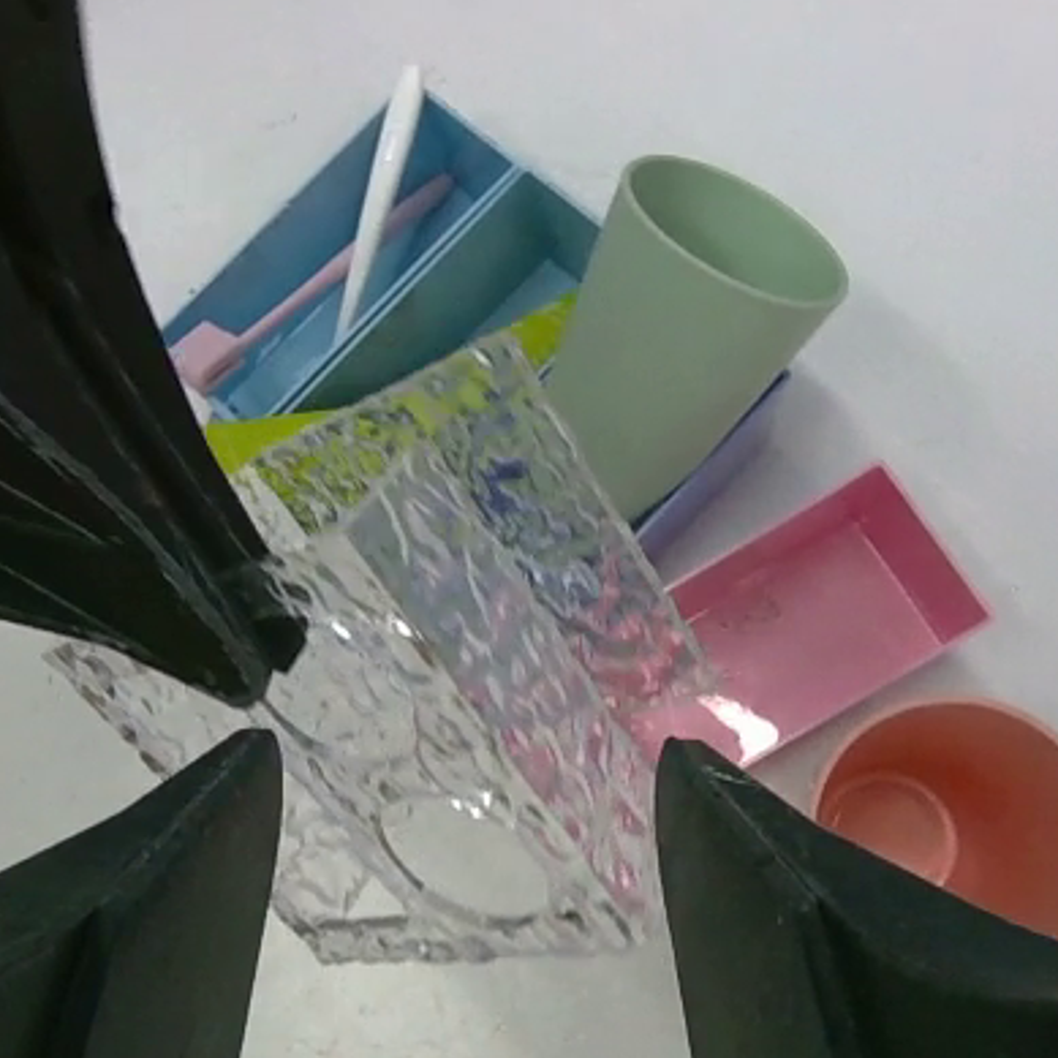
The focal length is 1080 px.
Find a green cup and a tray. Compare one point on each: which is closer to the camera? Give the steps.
Green cup: pixel (711, 284), depth ≈ 33.4 cm
Tray: pixel (844, 596), depth ≈ 45.9 cm
Depths: 33.4 < 45.9
Closer: green cup
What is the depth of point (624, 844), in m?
0.203
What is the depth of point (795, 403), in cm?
48.5
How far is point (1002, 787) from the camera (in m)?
0.372
